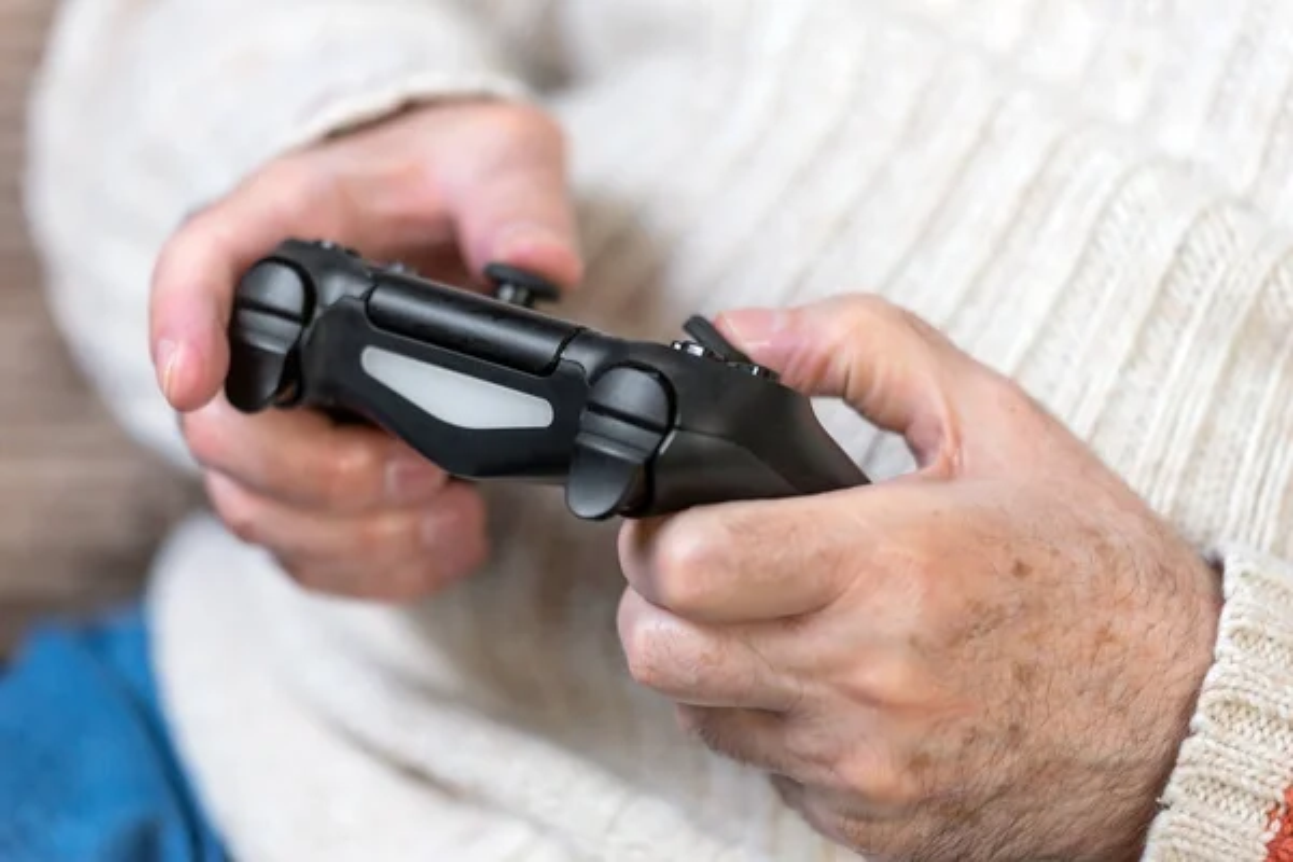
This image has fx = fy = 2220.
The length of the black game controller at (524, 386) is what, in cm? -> 15.8
